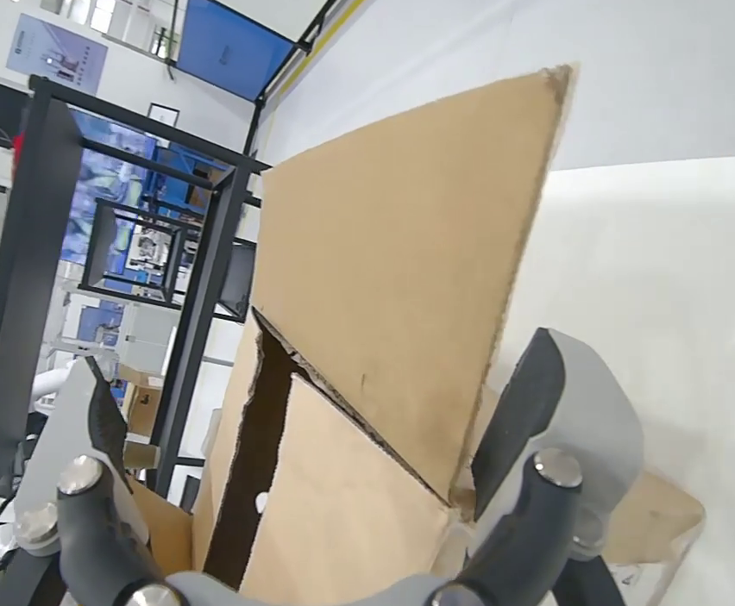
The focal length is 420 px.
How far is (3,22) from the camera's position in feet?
7.634

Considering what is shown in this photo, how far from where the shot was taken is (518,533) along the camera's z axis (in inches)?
2.57

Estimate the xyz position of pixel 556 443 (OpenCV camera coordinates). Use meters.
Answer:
(0.032, 0.025, 0.074)

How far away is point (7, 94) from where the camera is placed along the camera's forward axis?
7.789 ft

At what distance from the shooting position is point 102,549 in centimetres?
6.0

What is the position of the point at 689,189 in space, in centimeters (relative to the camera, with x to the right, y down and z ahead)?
(17.7, -6.2, 23.8)

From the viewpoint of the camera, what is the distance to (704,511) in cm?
19.8

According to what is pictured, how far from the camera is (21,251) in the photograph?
1.969ft

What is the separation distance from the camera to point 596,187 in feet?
0.961

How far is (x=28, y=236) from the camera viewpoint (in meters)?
0.616

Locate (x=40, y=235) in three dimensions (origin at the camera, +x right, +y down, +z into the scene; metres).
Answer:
(-0.575, -0.116, 0.671)

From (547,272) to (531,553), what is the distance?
0.278 m

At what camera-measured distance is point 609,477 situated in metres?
0.075
